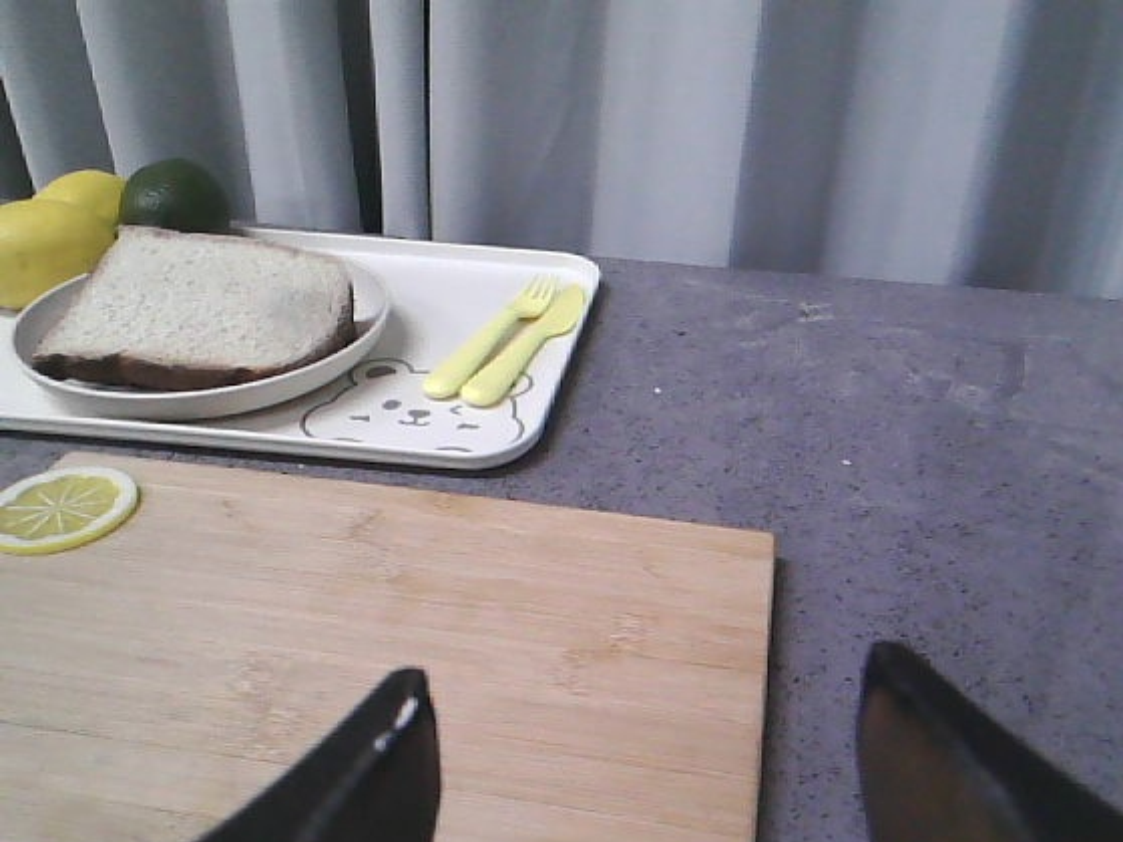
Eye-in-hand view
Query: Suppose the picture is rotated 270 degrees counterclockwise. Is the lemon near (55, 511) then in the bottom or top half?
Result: Top
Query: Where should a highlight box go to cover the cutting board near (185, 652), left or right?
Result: Left
